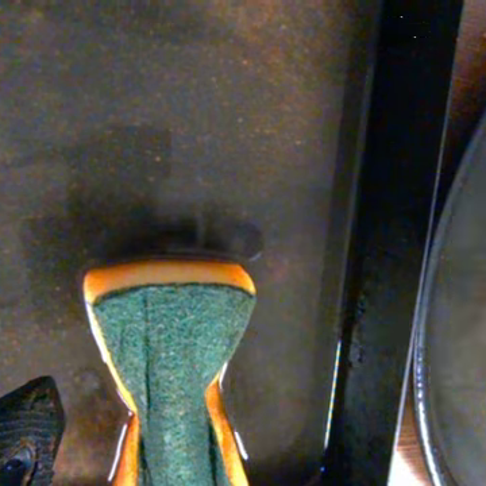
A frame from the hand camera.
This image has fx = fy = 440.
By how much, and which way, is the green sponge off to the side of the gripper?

left: 1.3in

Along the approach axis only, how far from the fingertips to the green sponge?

1.5in

